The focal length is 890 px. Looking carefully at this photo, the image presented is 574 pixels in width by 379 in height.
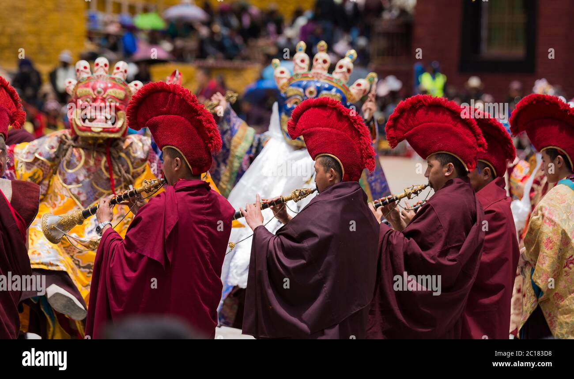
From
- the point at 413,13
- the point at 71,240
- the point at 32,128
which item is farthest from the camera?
the point at 413,13

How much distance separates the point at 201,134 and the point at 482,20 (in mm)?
18959

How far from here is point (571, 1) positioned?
843 inches

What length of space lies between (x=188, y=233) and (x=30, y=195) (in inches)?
39.0

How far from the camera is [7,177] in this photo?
679 centimetres

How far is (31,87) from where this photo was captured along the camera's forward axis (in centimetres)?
1836

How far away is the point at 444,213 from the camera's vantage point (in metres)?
5.14

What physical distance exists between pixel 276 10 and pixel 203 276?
873 inches

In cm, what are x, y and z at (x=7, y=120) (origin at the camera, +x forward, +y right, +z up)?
(545, -171, 42)

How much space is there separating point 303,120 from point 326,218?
0.70 m

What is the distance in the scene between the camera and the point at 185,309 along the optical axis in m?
4.97

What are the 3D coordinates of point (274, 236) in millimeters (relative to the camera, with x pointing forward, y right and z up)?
(5004, -71, -268)

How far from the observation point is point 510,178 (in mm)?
8891

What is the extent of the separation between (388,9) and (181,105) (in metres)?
20.1

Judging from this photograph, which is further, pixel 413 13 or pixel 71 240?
pixel 413 13

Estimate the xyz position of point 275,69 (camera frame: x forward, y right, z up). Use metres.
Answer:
(7.86, -0.10, 1.06)

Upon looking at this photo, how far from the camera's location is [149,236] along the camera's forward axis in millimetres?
4875

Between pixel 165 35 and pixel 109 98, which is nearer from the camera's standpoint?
pixel 109 98

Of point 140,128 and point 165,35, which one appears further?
point 165,35

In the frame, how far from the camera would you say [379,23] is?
2333cm

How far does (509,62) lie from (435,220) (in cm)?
1797

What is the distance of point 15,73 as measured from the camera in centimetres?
2023
